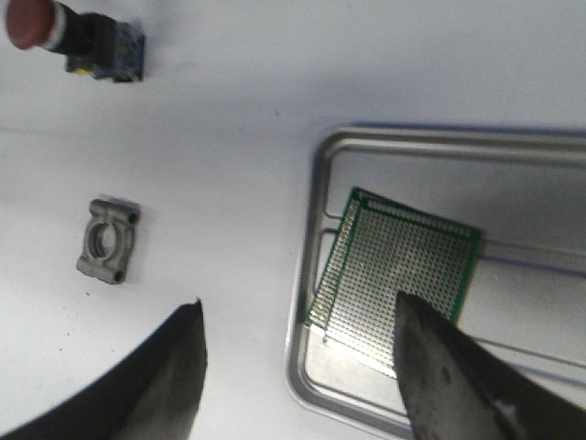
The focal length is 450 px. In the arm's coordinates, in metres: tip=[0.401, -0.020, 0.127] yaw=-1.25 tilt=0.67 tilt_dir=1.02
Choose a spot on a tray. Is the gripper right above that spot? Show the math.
Tray: at (515, 185)
Spot straight below the gripper: (411, 301)
Gap right in the picture ≈ 0.050 m
Gap up in the picture ≈ 0.052 m
Picture right, in the arm's axes = (cos(yaw), sin(yaw)) = (cos(-1.25), sin(-1.25)) = (0.315, -0.949)
Picture up, in the arm's axes = (-sin(yaw), cos(yaw)) = (0.949, 0.315)
Move = gap right × picture right + gap up × picture up = 0.050 × (0.315, -0.949) + 0.052 × (0.949, 0.315) = (0.065, -0.031) m
New position = tip + move = (0.401, -0.020) + (0.065, -0.031) = (0.466, -0.051) m
Length of the move = √(0.065² + (-0.031)²) = 0.072 m
Lined up (within 0.02 m)? 0.072 ≥ 0.02, so no
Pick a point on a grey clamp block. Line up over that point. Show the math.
Grey clamp block: at (103, 263)
Spot straight below the gripper: (411, 301)
Gap right in the picture ≈ -0.206 m
Gap up in the picture ≈ 0.024 m
Picture right, in the arm's axes = (cos(yaw), sin(yaw)) = (cos(-1.25), sin(-1.25)) = (0.315, -0.949)
Picture up, in the arm's axes = (-sin(yaw), cos(yaw)) = (0.949, 0.315)
Move = gap right × picture right + gap up × picture up = -0.206 × (0.315, -0.949) + 0.024 × (0.949, 0.315) = (-0.042, 0.203) m
New position = tip + move = (0.401, -0.020) + (-0.042, 0.203) = (0.359, 0.183) m
Length of the move = √((-0.042)² + 0.203²) = 0.207 m
Lined up before moving (within 0.02 m)? 0.207 ≥ 0.02, so no
